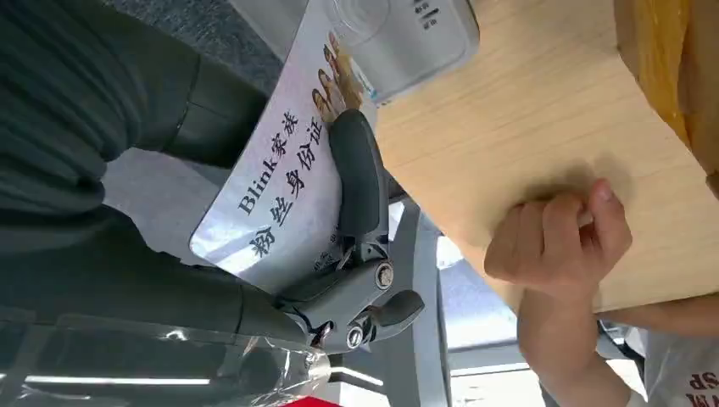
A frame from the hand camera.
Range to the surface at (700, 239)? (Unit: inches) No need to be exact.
~14 in
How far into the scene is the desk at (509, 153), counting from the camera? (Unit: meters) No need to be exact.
~0.27 m
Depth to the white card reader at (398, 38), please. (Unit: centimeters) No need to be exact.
~17 cm
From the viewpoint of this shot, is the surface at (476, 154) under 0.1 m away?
no
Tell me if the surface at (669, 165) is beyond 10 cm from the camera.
yes
